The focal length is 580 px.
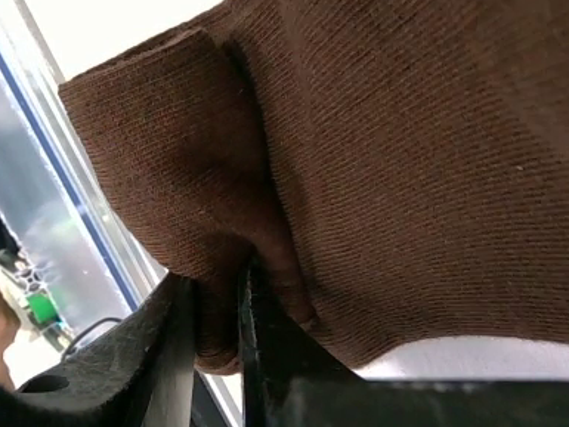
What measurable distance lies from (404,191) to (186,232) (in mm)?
47

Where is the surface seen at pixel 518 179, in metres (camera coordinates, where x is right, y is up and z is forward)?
(0.032, 0.005, 0.083)

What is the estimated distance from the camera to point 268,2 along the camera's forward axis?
10.3 cm

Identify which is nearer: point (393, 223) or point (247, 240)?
point (393, 223)

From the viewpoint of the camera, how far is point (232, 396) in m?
0.28

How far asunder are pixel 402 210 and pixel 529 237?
21mm

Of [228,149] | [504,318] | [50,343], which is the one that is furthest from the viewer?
[50,343]

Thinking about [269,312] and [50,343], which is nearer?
[269,312]

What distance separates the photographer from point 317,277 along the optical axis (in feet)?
0.42

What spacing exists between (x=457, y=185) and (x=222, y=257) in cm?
5.6

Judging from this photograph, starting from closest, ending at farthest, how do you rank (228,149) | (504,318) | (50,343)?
(504,318)
(228,149)
(50,343)

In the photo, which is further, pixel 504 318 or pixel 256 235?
pixel 256 235

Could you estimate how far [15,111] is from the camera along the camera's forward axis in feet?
1.08

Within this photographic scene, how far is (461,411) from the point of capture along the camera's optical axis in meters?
0.03

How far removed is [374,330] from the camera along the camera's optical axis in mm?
125

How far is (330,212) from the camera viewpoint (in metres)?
0.12

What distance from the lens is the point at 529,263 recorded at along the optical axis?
0.09 m

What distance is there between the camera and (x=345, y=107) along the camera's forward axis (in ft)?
0.32

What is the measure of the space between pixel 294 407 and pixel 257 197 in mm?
90

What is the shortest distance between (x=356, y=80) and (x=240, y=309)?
56mm

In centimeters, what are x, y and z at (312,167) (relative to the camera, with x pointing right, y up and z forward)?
(0.5, 0.9, 11.3)

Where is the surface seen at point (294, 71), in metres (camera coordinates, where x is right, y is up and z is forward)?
(0.002, 0.026, 0.105)

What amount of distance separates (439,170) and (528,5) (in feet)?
0.10
